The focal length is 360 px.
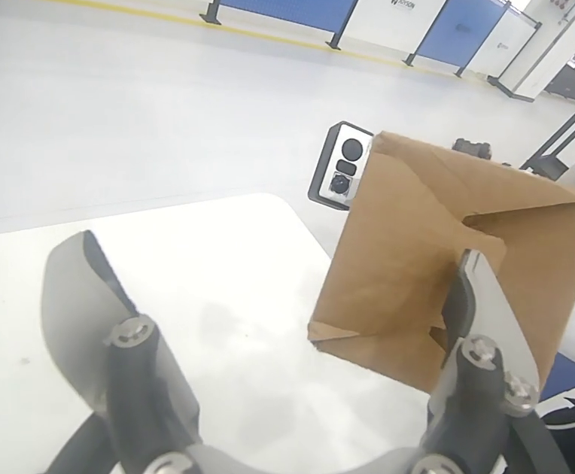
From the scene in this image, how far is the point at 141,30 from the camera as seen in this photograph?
248.6 centimetres

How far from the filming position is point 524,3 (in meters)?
4.876

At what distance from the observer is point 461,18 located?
4194 millimetres

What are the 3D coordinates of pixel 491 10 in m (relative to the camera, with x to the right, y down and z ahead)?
(2.538, -2.822, 4.291)

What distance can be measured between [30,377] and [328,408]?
353 mm

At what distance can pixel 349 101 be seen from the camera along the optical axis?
304.0 cm

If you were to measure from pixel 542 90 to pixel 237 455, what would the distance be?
6838 millimetres

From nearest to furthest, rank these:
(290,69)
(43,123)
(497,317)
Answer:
(497,317)
(43,123)
(290,69)

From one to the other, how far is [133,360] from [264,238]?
575 millimetres

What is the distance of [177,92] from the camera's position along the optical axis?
84.05 inches

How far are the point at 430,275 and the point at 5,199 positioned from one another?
1.557 m

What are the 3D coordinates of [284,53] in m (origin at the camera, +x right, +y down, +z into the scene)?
(-0.022, -1.613, 3.182)

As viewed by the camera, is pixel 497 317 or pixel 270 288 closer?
pixel 497 317

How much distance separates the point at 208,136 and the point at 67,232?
1563 millimetres

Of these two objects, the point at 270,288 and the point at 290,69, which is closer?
the point at 270,288

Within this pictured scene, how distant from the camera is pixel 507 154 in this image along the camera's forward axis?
12.258 ft

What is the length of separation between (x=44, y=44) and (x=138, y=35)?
0.623 metres

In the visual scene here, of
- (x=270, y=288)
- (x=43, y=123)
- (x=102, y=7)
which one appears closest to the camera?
(x=270, y=288)

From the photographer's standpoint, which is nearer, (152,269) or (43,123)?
(152,269)

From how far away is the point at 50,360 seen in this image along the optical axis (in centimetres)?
39.8

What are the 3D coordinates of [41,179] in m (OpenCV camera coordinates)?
(-0.936, -0.218, 1.393)

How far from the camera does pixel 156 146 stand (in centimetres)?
176.4

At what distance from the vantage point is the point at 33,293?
43.9cm
